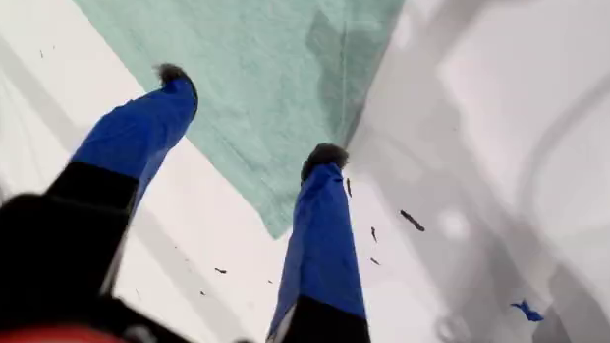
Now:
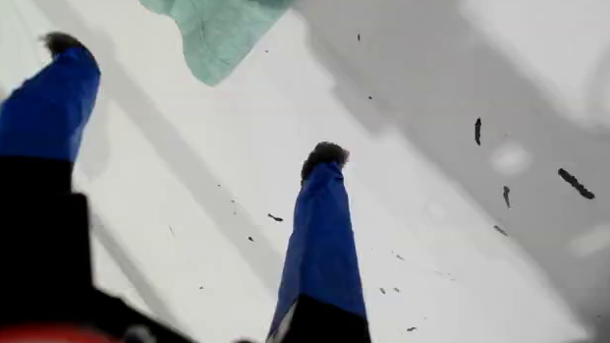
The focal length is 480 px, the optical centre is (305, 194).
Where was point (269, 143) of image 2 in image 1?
[212, 209]
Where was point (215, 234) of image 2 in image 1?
[174, 291]
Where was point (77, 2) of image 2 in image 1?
[69, 112]
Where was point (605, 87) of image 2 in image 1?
[417, 152]
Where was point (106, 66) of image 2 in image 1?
hidden
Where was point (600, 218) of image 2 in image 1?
[434, 243]
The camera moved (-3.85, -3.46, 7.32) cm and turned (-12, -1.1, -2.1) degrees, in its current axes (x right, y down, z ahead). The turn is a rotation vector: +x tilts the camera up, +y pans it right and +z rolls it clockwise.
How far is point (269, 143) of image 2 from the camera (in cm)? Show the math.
Match in image 1: (212, 209)
Lens distortion: small
With the camera's turn undone = (212, 209) rotated by (12, 1.1, 2.1) degrees = (221, 104)
Disparity in x = 221 - 269 = -48 px
Pixels from centre = 221 - 305 = -84 px
Depth = (focal length * move right - pixels from centre * move ahead) / disparity = (480 * (-3.85) - (-84) * 7.32) / (-48) = (-1848 - (-614.88)) / (-48) = -1233.12 / (-48) = 25.7 cm
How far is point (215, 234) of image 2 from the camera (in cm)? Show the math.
Match in image 1: (174, 291)
Lens distortion: small
With the camera's turn undone = (174, 291) rotated by (12, 1.1, 2.1) degrees = (185, 184)
Disparity in y = 184 - 234 = -50 px
Pixels from centre = 184 - 194 = -10 px
Depth = (focal length * move down - pixels from centre * move ahead) / disparity = (480 * (-3.46) - (-10) * 7.32) / (-50) = (-1660.8 - (-73.2)) / (-50) = -1587.6 / (-50) = 31.8 cm
